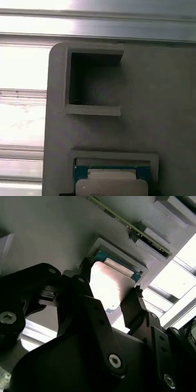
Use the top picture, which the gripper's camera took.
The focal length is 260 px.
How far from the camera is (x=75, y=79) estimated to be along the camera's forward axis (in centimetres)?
16.0

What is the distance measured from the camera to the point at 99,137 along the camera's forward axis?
0.18 m

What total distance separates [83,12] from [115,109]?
0.281ft

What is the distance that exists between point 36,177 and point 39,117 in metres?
0.04

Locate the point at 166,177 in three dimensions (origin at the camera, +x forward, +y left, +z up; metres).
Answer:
(0.176, -0.046, -0.054)

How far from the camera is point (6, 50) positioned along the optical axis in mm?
185

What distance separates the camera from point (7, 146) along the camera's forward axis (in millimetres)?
184

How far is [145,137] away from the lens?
177 mm

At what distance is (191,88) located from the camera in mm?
178

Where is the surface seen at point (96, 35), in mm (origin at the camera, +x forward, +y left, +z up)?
(186, 1, 44)

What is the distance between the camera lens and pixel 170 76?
0.18m

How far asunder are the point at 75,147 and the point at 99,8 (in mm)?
99

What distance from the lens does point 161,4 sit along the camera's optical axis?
0.615 feet

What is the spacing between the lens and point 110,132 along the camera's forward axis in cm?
17.7

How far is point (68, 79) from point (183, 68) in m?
0.09

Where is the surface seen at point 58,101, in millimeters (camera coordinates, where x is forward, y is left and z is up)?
(178, 27, -2)

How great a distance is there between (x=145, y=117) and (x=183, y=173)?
0.05 meters

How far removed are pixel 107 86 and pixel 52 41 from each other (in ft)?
0.17
